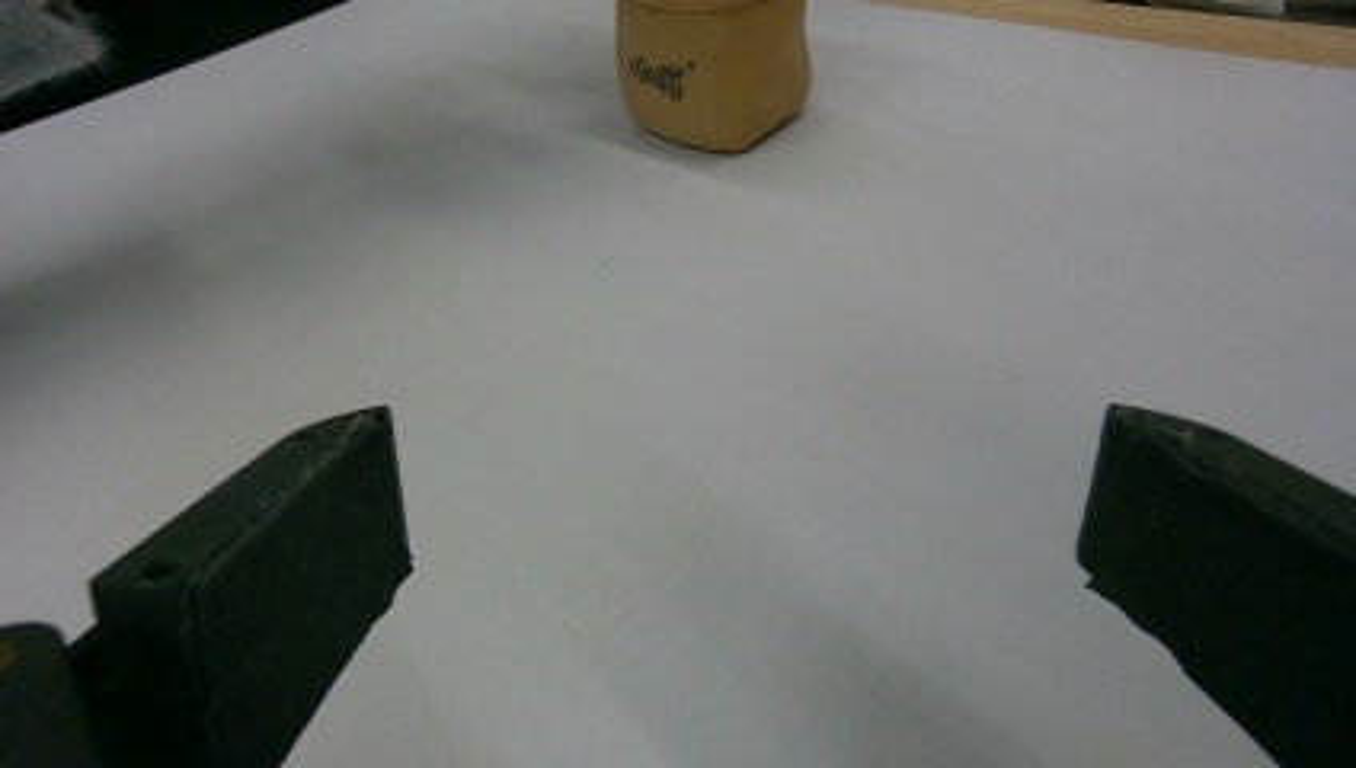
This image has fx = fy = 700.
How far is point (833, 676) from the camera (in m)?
0.140
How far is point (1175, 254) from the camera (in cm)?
21.1
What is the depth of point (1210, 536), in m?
0.072
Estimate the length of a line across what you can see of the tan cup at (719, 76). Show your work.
Real span ≈ 7.8 cm
Opposite edges: (622, 76), (807, 76)
Apparent span = 807 - 622 = 185 px
